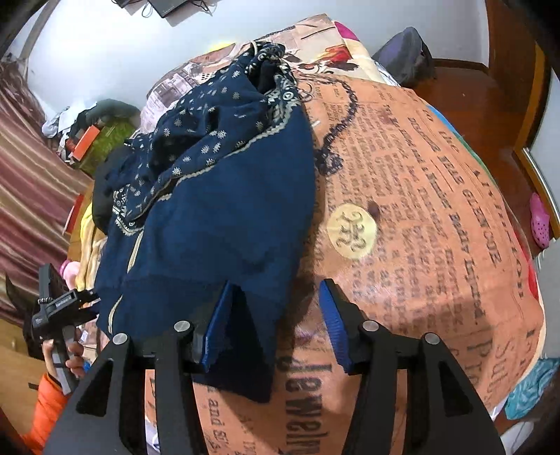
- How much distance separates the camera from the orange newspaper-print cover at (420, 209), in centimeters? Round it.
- 12 cm
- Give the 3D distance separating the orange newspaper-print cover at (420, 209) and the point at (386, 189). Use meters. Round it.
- 0.03 m
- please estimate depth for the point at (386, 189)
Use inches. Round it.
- 5 in
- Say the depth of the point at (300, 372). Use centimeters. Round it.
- 10 cm
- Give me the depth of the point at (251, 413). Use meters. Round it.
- 0.09 m
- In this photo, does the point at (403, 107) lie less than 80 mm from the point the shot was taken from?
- no
